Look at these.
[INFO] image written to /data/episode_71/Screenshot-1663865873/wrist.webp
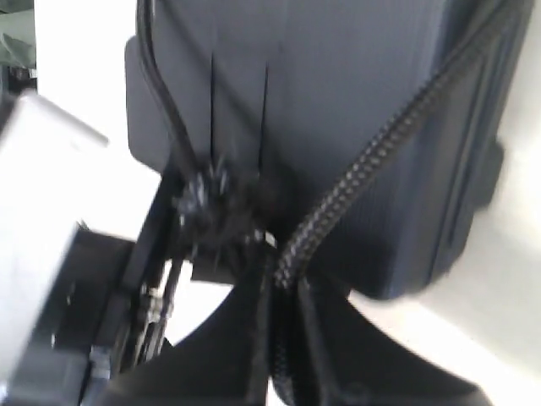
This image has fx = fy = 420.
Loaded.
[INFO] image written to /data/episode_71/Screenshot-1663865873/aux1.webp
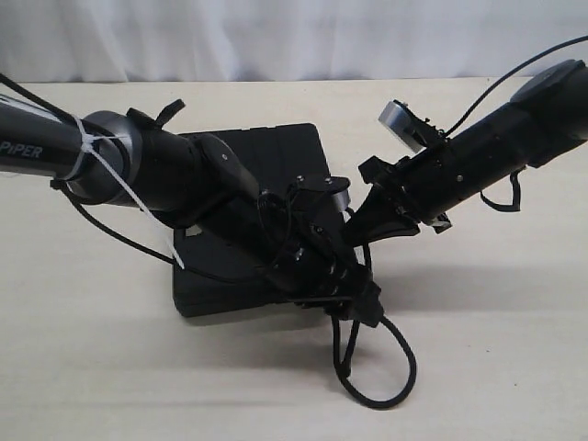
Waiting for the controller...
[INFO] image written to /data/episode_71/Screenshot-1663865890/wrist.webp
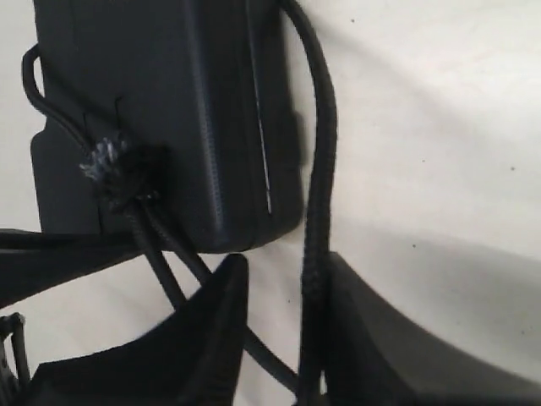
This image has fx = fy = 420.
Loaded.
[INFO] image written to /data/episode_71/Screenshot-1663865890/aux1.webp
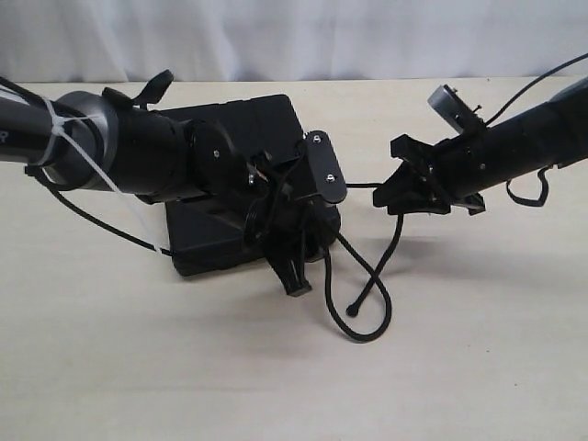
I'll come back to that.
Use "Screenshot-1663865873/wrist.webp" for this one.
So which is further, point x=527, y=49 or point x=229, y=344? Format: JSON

{"answer": "point x=527, y=49"}

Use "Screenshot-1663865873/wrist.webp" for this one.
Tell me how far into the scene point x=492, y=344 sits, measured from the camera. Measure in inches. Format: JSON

{"answer_in": 6.9}

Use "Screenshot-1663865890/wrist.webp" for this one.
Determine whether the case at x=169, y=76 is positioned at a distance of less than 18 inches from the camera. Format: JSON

{"answer": true}

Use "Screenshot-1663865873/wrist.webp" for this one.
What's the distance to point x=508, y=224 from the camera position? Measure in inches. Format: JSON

{"answer_in": 6.5}

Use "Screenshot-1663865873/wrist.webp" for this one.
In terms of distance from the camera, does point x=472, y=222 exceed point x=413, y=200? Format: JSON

{"answer": true}

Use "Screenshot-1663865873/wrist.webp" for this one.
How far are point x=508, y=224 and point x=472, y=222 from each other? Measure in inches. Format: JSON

{"answer_in": 0.5}

